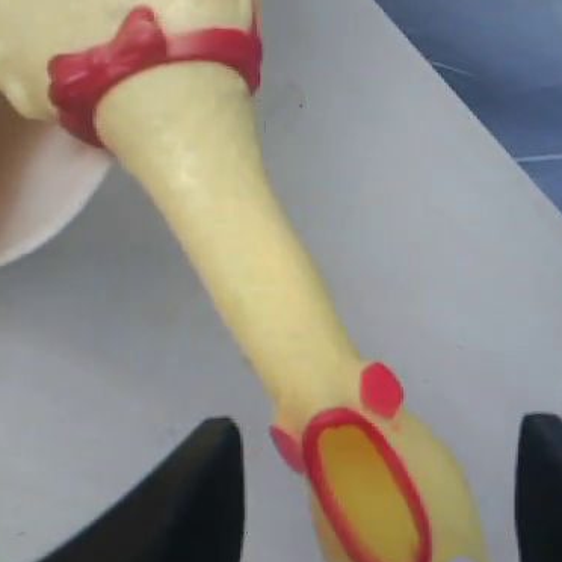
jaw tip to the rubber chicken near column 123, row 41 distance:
4.2 in
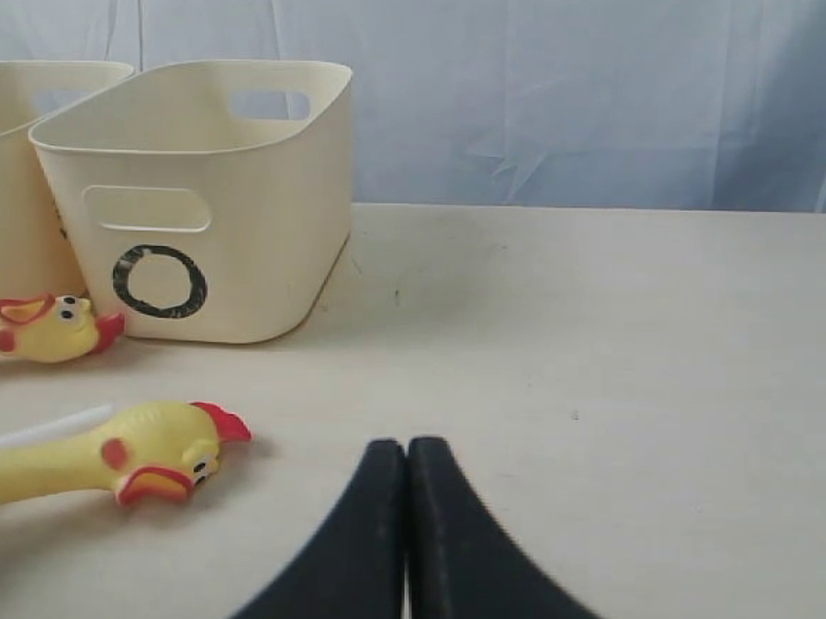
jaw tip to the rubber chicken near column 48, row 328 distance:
15.7 in
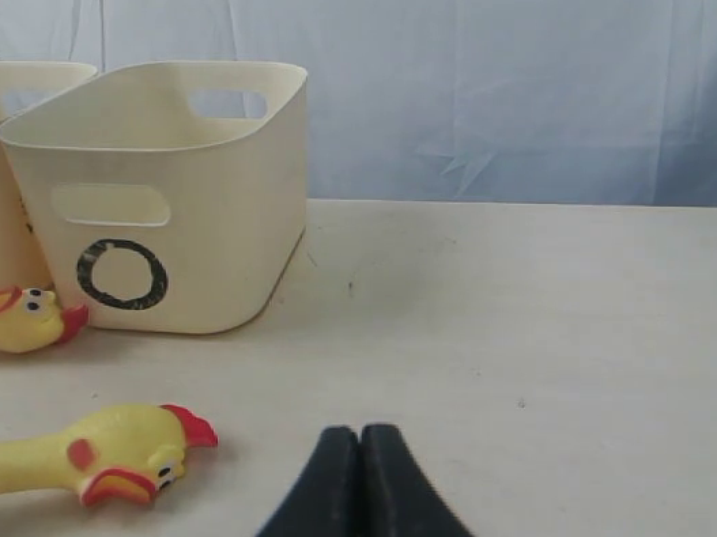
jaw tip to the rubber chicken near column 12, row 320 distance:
15.7 in
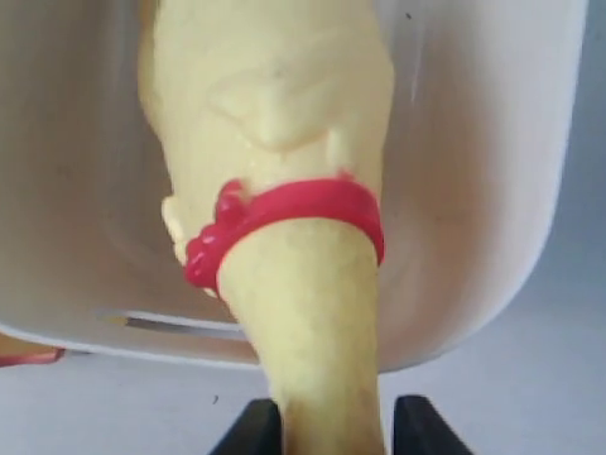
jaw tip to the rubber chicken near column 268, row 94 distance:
2.8 in
